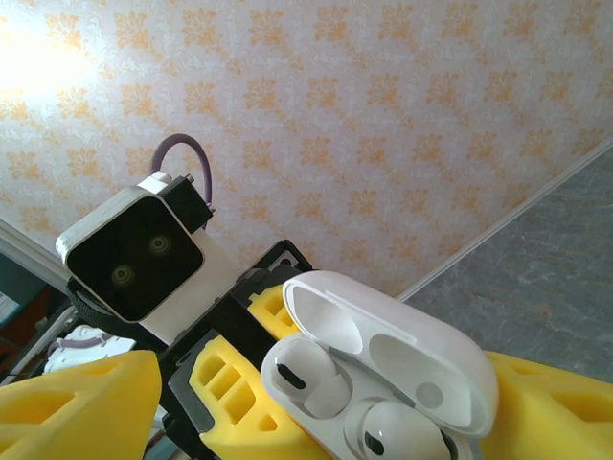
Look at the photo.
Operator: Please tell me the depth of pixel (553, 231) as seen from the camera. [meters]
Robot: 0.526 m from the camera.
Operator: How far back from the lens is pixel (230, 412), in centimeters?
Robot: Maybe 11.5 cm.
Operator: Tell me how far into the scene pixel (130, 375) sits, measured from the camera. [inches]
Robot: The depth is 3.1 in.
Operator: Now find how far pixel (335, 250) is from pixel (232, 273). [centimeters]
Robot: Roughly 52.2 cm in a straight line.
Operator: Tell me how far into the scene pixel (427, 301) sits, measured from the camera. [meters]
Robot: Around 0.612 m.
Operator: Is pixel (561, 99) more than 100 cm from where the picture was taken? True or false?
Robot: false
